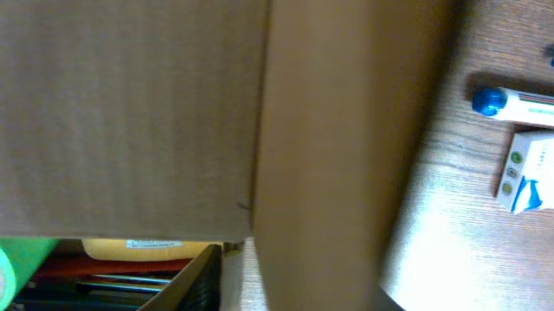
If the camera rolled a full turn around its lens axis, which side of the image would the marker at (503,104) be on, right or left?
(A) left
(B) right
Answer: (B) right
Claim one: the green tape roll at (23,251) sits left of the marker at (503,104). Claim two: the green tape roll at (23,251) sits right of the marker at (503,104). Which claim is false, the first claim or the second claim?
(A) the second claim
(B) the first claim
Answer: (A) the second claim
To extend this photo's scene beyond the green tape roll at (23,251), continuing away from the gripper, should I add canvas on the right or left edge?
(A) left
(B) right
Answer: (A) left
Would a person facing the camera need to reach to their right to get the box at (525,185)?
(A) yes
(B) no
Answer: (B) no
